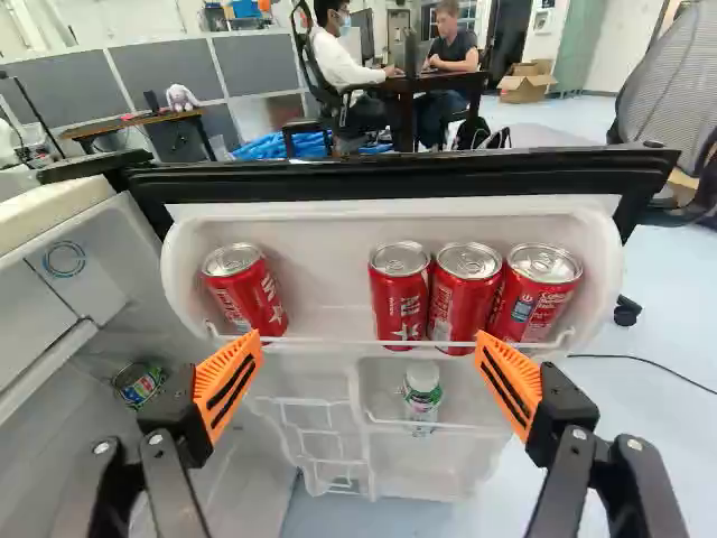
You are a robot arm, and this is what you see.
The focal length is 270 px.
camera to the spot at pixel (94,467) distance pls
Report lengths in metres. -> Depth: 0.091 m.
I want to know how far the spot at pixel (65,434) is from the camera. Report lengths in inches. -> Estimated at 18.1 in.
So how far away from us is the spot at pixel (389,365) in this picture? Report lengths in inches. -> 14.0 in.
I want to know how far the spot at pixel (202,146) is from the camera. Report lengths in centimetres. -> About 258.2 cm.
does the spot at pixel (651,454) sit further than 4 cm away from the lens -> yes
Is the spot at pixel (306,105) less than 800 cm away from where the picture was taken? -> yes
